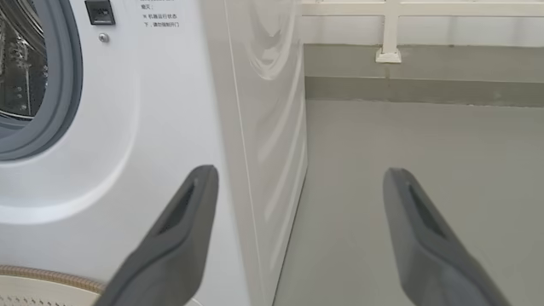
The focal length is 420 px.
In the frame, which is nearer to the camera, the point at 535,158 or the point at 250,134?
the point at 250,134

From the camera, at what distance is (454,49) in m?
1.10

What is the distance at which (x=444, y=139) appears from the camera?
0.87m

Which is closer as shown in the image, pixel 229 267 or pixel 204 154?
pixel 204 154

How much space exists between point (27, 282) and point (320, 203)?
1.484ft

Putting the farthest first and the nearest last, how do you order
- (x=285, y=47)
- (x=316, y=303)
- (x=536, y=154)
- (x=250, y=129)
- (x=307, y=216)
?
(x=536, y=154)
(x=307, y=216)
(x=316, y=303)
(x=285, y=47)
(x=250, y=129)

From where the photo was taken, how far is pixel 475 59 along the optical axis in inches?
40.86

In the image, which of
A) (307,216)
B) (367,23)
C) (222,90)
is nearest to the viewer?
(222,90)

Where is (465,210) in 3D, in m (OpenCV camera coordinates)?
(0.328, 0.097, 0.714)

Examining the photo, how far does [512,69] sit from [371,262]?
2.163 feet

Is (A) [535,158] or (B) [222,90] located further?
(A) [535,158]

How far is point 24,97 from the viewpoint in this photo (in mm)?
538

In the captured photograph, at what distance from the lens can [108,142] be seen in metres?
0.41

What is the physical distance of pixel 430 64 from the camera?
1.04m

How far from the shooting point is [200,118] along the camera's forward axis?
353 mm

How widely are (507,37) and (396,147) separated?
1.702 ft

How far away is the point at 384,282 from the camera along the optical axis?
616 millimetres

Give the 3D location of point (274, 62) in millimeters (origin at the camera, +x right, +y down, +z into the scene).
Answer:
(3, -109, 501)

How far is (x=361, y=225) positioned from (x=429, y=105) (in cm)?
43.2

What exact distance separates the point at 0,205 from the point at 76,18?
282 millimetres

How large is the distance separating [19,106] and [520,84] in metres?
0.98

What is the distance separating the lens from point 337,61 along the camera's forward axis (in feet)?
3.54

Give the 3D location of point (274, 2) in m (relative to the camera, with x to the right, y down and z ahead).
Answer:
(0.003, -0.176, 0.476)
